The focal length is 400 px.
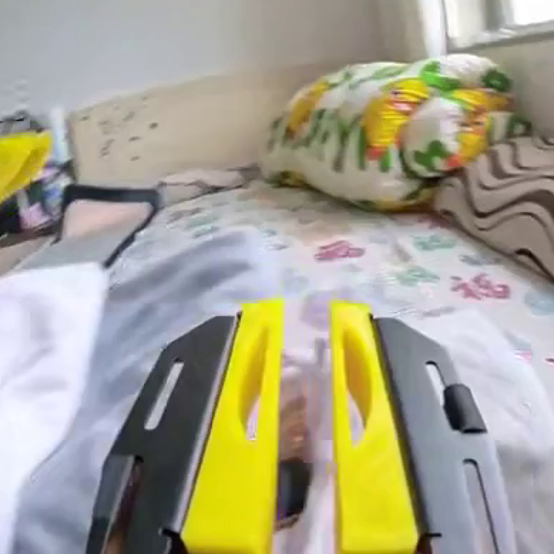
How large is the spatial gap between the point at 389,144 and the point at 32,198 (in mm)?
2057

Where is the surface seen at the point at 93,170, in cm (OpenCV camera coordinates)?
(-120.0, -70.7, 244.2)

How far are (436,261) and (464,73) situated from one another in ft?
2.44

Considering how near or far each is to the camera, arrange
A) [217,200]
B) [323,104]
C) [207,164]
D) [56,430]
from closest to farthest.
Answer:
[56,430], [323,104], [217,200], [207,164]

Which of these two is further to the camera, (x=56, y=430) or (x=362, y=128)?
(x=362, y=128)

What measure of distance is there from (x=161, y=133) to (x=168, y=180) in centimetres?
55.0

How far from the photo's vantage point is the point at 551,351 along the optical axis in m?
0.48

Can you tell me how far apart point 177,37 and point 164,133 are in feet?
2.01

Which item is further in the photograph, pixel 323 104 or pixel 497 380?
pixel 323 104

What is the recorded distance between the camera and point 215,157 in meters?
2.45

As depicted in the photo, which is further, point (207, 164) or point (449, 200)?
point (207, 164)

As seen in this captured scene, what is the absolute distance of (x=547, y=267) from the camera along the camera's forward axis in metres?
0.68

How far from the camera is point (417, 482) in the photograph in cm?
6.2

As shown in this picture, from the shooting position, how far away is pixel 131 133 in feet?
7.86

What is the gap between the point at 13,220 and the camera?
211.7 centimetres

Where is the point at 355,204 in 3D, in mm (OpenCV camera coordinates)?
(267, -254, 1356)

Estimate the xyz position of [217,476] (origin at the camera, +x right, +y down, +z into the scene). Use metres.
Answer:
(-0.011, 0.036, 0.067)

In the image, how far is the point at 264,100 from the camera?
237.0cm

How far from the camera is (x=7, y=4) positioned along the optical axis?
6.721 feet

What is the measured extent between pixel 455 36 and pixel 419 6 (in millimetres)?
209

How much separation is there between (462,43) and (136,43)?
1899 millimetres

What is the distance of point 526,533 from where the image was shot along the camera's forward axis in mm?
219

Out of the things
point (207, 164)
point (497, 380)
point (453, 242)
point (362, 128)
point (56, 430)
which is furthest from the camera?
point (207, 164)
